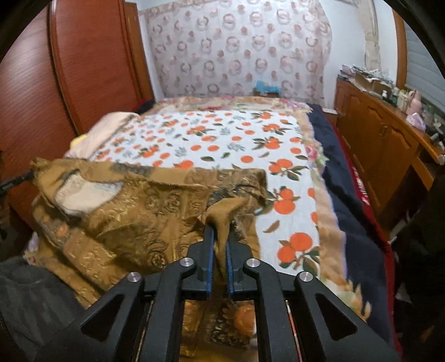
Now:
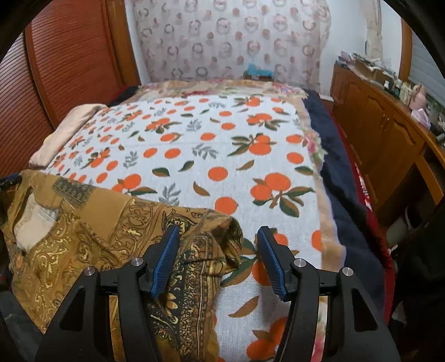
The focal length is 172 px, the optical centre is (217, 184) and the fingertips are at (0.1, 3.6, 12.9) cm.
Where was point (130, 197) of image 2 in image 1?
[192, 170]
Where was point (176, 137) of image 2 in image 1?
[213, 138]
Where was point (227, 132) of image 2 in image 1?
[250, 136]
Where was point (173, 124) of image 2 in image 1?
[209, 130]
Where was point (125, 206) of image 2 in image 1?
[188, 172]
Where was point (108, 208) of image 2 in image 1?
[174, 175]
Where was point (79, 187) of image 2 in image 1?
[141, 167]
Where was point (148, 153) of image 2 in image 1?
[194, 148]
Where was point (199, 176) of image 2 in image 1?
[235, 160]
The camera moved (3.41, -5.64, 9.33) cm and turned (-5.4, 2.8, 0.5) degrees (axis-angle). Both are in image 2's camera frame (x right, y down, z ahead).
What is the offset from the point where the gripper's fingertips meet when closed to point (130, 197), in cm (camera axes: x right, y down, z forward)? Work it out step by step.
Match in image 1: (192, 170)
Lens distortion: too large to triangulate
Estimated depth ≈ 15.0 cm
Right of the camera ≈ -8.4 cm
Down from the camera ≈ 1.2 cm
From the fingertips = (right, down, depth) - fingertips = (-8.4, 1.2, 15.0) - (0.1, 3.6, 12.9) = (-8.5, -2.4, 2.1) cm
Would closing now pinch that exact spot? no
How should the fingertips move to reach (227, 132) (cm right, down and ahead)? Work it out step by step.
Match in image 1: (250, 136)
Lens distortion: small
Without the rotation = (250, 136) rotated by (5.4, -2.8, -0.5) degrees = (242, 118)
Disparity in x = 242 - 227 = 15 px
Pixels from centre = 242 - 217 = 25 px
Depth = (focal length · move right - pixels from centre · move ahead) / disparity = (172 · 3.41 - 25 · 9.33) / 15 = (586.52 - 233.25) / 15 = 353.27 / 15 = 23.6 cm
Right of the camera ≈ 1.4 cm
Down from the camera ≈ -7.3 cm
From the fingertips = (right, down, depth) - fingertips = (1.4, -7.3, 23.6) - (0.1, 3.6, 12.9) = (1.3, -10.9, 10.7) cm
Would closing now pinch that exact spot? no
